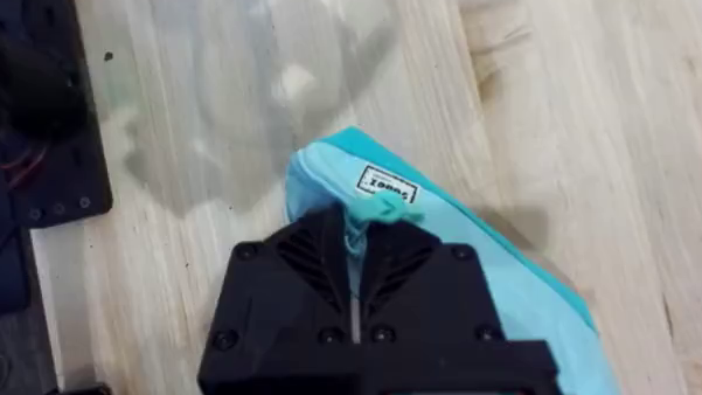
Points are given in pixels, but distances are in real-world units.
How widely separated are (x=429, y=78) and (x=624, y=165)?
15.0cm

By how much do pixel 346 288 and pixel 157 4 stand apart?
0.294 metres

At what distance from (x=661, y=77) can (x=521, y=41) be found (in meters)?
0.100

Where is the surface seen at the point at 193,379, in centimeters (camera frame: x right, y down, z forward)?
(-11.8, 13.6, 32.3)

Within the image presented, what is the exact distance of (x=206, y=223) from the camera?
324 mm

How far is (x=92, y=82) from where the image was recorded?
0.332 meters

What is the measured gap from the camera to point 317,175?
0.212m

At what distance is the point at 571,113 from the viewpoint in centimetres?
30.3

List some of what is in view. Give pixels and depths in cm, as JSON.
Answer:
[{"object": "bag", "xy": [507, 285], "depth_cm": 20.4}]

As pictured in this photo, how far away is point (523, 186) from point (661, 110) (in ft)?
0.356

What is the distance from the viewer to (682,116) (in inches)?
11.69

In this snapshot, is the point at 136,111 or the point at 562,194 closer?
the point at 562,194

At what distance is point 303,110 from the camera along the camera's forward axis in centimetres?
31.9

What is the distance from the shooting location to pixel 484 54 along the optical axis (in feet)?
1.011

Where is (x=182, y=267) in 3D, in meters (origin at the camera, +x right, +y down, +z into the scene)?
(-0.127, 0.053, 0.325)

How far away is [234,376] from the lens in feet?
0.392

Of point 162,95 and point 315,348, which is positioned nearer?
point 315,348
